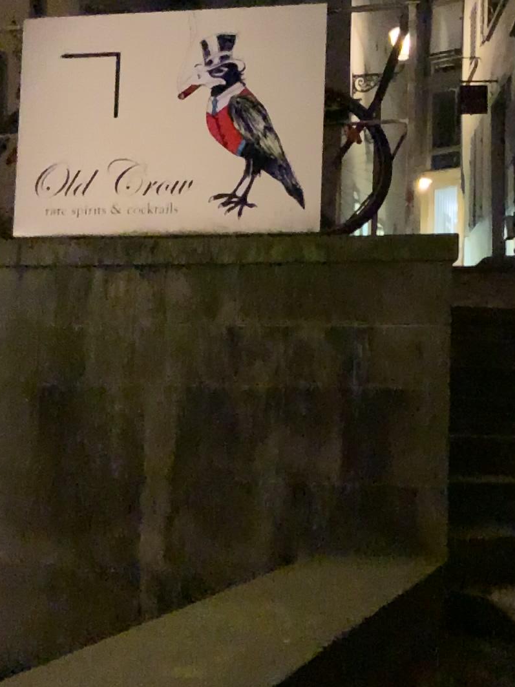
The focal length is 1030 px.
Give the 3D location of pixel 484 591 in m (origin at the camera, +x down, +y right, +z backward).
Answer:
(0.90, 0.82, -3.68)

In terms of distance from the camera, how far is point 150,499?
3949 millimetres

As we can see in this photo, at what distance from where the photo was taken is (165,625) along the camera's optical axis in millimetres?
2349

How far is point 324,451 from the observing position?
3823 millimetres

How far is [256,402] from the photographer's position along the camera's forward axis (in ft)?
12.8

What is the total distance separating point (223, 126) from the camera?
13.4 feet

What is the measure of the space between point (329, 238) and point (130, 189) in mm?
819

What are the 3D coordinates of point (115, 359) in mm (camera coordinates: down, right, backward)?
(62, -547, -4027)

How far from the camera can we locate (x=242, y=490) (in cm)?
387

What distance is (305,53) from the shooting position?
13.3 ft

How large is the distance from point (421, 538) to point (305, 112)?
1684mm

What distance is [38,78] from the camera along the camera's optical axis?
14.0 ft

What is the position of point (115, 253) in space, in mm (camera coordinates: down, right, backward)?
(-354, -552, -4085)

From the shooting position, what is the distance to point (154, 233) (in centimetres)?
407
